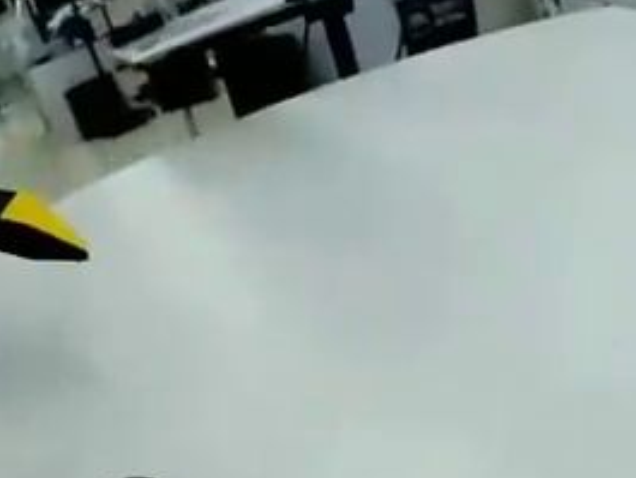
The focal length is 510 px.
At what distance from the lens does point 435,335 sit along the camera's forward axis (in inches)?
8.63

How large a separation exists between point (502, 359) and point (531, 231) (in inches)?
3.74

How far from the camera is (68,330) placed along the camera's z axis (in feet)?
0.889

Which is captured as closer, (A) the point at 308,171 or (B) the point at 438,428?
(B) the point at 438,428

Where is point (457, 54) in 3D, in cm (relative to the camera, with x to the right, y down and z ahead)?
(18.4, -22.9, 59.7)

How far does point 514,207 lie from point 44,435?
0.283m

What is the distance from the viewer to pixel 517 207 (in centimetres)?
28.9

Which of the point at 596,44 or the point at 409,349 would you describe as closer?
the point at 409,349

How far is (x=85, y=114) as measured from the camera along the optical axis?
3.044 meters

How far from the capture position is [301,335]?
235 mm

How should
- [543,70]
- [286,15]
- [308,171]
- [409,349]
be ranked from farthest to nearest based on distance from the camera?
1. [286,15]
2. [543,70]
3. [308,171]
4. [409,349]

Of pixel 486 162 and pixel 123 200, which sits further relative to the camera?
pixel 123 200

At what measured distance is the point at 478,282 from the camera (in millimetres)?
242

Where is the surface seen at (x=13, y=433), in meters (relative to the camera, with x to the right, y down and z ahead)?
(-0.146, 0.097, 0.204)

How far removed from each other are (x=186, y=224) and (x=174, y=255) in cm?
4.2

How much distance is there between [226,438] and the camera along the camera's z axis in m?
0.191

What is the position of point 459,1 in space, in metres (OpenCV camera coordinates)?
(0.579, -0.888, 1.744)

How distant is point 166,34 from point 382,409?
0.574 metres

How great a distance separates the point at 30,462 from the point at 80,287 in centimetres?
14.6

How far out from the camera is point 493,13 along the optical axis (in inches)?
71.23

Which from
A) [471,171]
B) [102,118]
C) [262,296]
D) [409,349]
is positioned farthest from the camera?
[102,118]

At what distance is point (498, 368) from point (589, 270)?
0.081 m

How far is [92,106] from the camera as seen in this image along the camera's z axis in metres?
3.036
